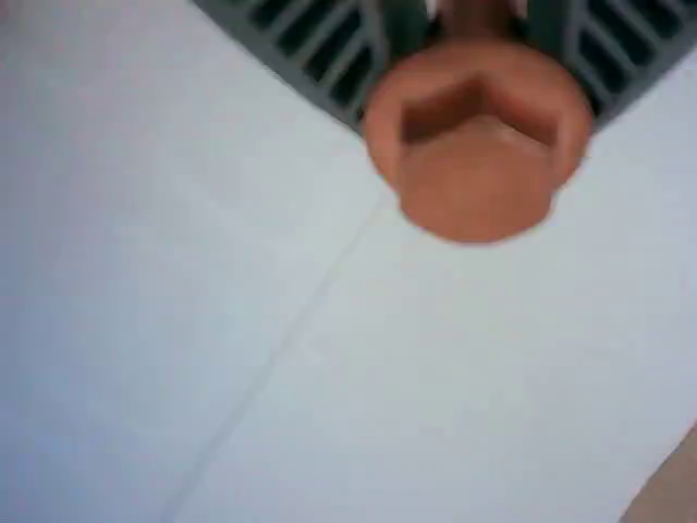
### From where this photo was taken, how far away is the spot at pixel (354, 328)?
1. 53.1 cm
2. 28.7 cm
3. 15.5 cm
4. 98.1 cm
2

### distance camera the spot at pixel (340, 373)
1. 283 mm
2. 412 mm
1

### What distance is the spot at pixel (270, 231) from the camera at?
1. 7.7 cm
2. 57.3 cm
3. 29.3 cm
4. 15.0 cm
3

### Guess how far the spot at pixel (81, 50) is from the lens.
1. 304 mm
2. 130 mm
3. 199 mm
1

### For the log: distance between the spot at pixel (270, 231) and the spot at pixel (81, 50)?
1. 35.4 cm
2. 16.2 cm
2

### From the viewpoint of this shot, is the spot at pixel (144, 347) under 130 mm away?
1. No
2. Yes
1

